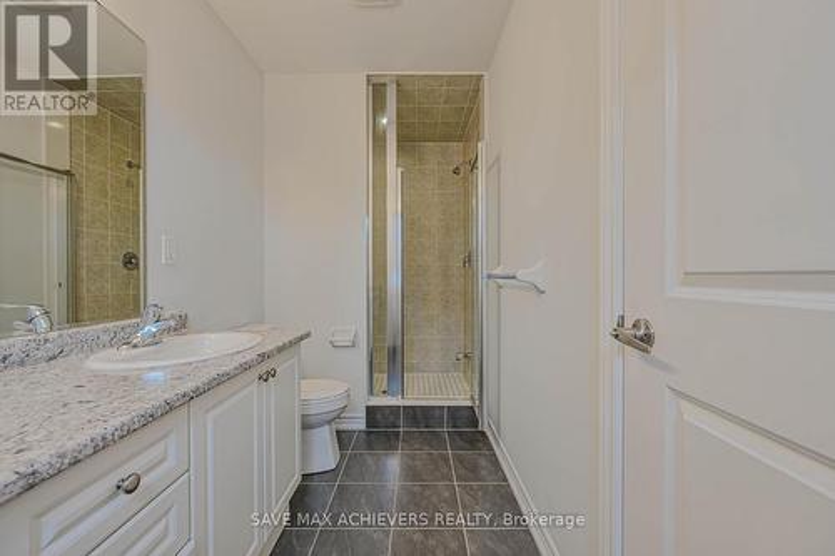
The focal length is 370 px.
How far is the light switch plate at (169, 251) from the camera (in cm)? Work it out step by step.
Opposite edges: (168, 235), (168, 264)
True size ≈ 12.4 cm
Size in pixels = 264 - 235 = 29 px
Distance from the camera = focal length · true size / size in pixels = 370 · 12.4 / 29 = 158.2 cm
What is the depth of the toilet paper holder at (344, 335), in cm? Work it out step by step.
Opposite edges: (328, 337), (356, 337)
True size ≈ 19.2 cm
Size in pixels = 356 - 328 = 28 px
Distance from the camera = focal length · true size / size in pixels = 370 · 19.2 / 28 = 253.7 cm
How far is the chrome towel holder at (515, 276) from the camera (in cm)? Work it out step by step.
Opposite edges: (484, 276), (544, 271)
True size ≈ 23.2 cm
Size in pixels = √((544 - 484)² + (276 - 271)²) = 60 px
Distance from the camera = focal length · true size / size in pixels = 370 · 23.2 / 60 = 143.1 cm
